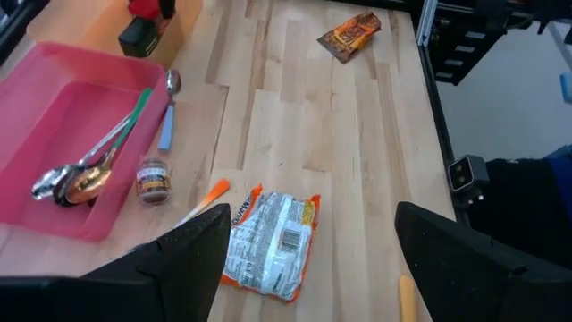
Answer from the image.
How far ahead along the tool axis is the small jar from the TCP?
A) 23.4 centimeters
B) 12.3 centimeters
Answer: A
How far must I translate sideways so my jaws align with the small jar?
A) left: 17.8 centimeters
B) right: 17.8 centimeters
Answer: A
